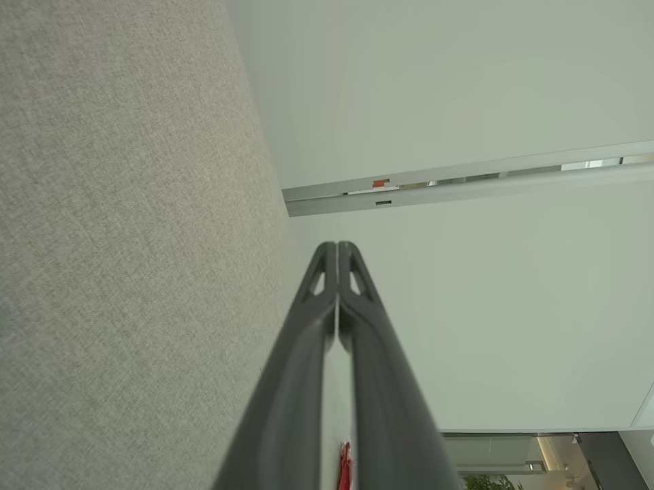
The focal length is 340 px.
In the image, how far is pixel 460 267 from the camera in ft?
2.703

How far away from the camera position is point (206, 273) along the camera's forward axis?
0.249 meters

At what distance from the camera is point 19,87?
134mm

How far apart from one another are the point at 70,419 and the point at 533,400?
128.3 centimetres

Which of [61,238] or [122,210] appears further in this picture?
[122,210]

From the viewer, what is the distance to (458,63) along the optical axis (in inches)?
22.62

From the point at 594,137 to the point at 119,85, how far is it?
786 mm

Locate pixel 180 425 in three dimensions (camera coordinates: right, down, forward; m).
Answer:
(-0.093, 0.115, 0.211)

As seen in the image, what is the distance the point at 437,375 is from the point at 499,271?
0.426 metres

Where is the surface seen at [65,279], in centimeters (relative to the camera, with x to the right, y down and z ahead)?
(-12.0, 1.6, 14.9)

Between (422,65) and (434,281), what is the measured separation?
1.681ft

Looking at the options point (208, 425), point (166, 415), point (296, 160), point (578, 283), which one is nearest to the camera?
point (166, 415)

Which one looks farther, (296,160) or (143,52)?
(296,160)

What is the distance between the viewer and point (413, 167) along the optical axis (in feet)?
2.281

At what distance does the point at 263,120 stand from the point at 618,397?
1.339 meters

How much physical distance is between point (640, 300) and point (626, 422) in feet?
1.900

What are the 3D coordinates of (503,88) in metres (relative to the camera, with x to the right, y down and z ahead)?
(0.324, -0.288, 0.590)

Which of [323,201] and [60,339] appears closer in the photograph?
[60,339]

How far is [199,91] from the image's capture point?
0.862 ft

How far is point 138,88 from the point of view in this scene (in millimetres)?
199

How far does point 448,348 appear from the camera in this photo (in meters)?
0.983

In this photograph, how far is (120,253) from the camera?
17.9 cm

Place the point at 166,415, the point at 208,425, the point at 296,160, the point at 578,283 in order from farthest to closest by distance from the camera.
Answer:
the point at 578,283
the point at 296,160
the point at 208,425
the point at 166,415
